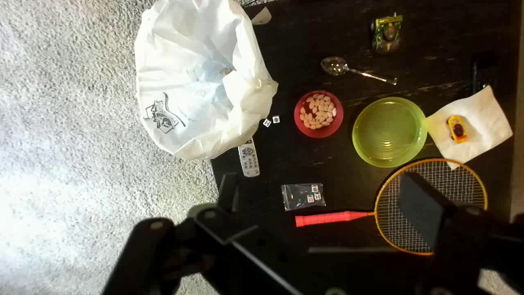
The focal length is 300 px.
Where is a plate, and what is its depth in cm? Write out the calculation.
Position in the image: (388, 132)
Edges: (355, 149), (424, 115)
Apparent span = √((424 − 355)² + (149 − 115)²) = 77 px
Actual span ≈ 18.7 cm
Distance = focal length × actual span ÷ apparent span = 300 × 18.7 ÷ 77 = 72.9 cm
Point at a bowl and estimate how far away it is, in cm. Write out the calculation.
Position in the image: (321, 132)
Edges: (294, 114), (343, 114)
Apparent span = 343 − 294 = 49 px
Actual span ≈ 12.7 cm
Distance = focal length × actual span ÷ apparent span = 300 × 12.7 ÷ 49 = 77.8 cm
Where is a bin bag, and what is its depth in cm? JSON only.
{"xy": [184, 40], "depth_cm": 51.7}
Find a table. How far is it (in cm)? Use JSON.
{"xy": [295, 45], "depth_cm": 74.8}
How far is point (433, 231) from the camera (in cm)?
12.9
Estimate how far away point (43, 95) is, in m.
1.37
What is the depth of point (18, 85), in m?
1.36
